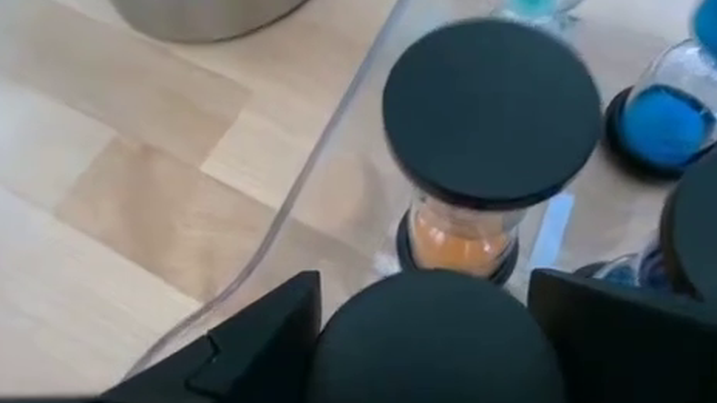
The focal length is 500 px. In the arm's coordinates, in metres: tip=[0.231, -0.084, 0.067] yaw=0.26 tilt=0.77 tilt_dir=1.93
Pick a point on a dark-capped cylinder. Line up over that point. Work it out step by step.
Dark-capped cylinder: at (431, 386)
Spot straight below the gripper: (432, 293)
Error right in the picture ≈ -0.001 m
Error up in the picture ≈ -0.020 m
Picture right, in the arm's axes = (cos(yaw), sin(yaw)) = (cos(0.26), sin(0.26)) = (0.966, 0.257)
Picture up, in the arm's axes = (-sin(yaw), cos(yaw)) = (-0.257, 0.966)
Move = error right · picture right + error up · picture up = -0.001 · (0.966, 0.257) + (-0.020) · (-0.257, 0.966) = (0.004, -0.020) m
New position = tip + move = (0.231, -0.084) + (0.004, -0.020) = (0.235, -0.104) m
Length of the move = √(0.004² + (-0.020)²) = 0.02040 m
Lined up already (within 0.02 m)? 0.02040 ≥ 0.02, so no
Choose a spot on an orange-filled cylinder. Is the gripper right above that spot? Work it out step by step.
Orange-filled cylinder: at (487, 127)
Spot straight below the gripper: (432, 293)
Error right in the picture ≈ 0.012 m
Error up in the picture ≈ 0.031 m
Picture right, in the arm's axes = (cos(yaw), sin(yaw)) = (cos(0.26), sin(0.26)) = (0.966, 0.257)
Picture up, in the arm's axes = (-sin(yaw), cos(yaw)) = (-0.257, 0.966)
Move = error right · picture right + error up · picture up = 0.012 · (0.966, 0.257) + 0.031 · (-0.257, 0.966) = (0.004, 0.033) m
New position = tip + move = (0.231, -0.084) + (0.004, 0.033) = (0.235, -0.051) m
Length of the move = √(0.004² + 0.033²) = 0.033 m
Lined up (within 0.02 m)? 0.033 ≥ 0.02, so no
